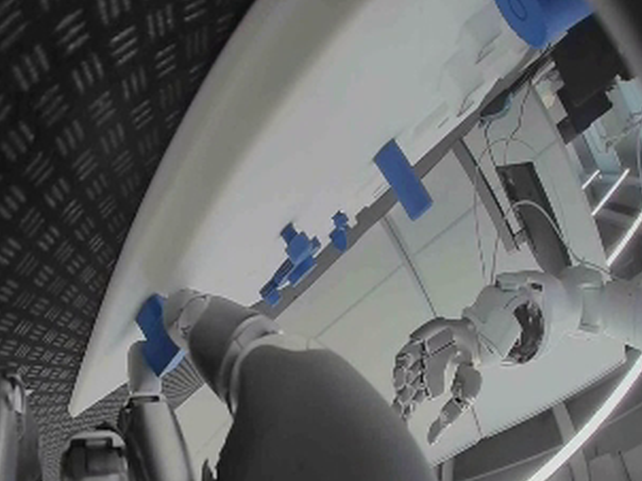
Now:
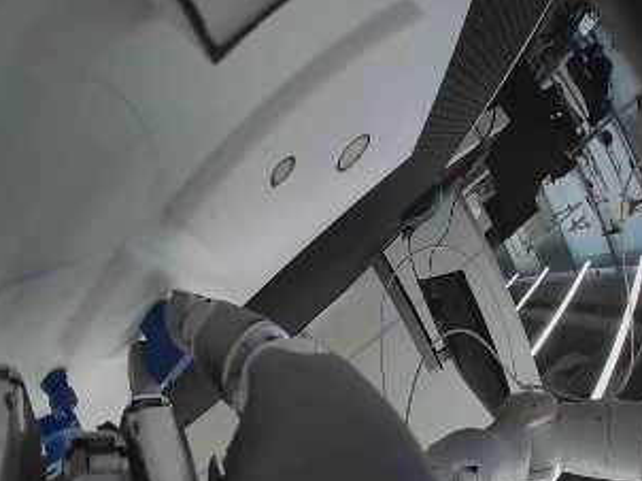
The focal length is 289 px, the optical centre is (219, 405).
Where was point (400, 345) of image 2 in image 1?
[479, 228]
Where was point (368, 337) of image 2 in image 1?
[449, 219]
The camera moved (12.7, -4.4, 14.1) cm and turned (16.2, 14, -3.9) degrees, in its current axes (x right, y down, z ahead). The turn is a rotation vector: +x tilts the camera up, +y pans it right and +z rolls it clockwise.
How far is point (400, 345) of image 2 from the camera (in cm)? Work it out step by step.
In image 1: (479, 228)
Lens distortion: too large to triangulate
Depth: about 116.9 cm
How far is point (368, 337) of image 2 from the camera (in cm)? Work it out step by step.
In image 1: (449, 219)
Lens distortion: too large to triangulate
Depth: about 123.3 cm
